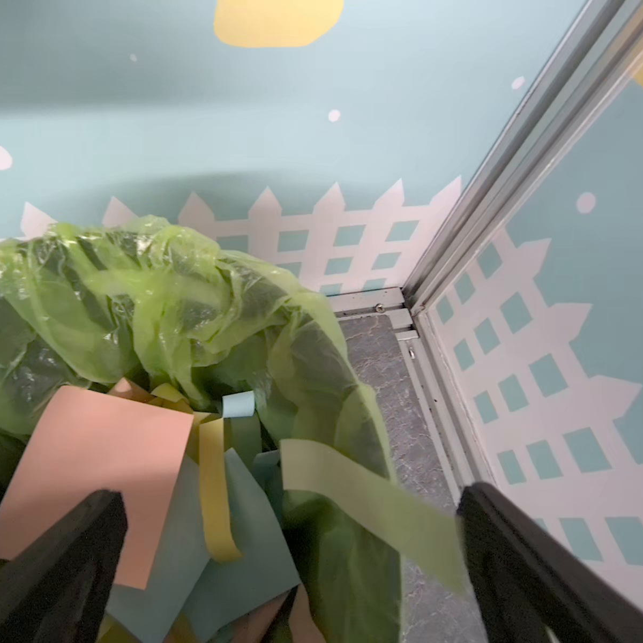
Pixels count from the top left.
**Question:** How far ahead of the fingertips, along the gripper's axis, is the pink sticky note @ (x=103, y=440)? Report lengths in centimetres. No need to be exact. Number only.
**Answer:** 8

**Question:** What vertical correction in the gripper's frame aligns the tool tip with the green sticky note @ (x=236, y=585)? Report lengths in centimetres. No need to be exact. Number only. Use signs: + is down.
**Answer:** 13

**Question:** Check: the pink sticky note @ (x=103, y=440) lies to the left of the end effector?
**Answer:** yes

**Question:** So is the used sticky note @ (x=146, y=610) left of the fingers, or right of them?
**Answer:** left

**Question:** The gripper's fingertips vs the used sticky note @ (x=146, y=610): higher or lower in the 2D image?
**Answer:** higher

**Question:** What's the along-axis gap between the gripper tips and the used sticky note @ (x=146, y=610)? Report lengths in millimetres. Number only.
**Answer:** 33

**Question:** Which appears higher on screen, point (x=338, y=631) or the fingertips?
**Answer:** the fingertips

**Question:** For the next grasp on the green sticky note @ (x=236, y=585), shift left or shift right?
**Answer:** left

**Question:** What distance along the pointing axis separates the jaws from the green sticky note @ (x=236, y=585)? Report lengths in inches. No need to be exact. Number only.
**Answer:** 2

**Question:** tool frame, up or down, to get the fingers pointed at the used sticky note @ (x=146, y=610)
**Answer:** down

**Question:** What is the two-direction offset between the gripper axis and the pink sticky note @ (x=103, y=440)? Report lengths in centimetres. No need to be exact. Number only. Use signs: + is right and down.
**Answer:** (-10, 5)

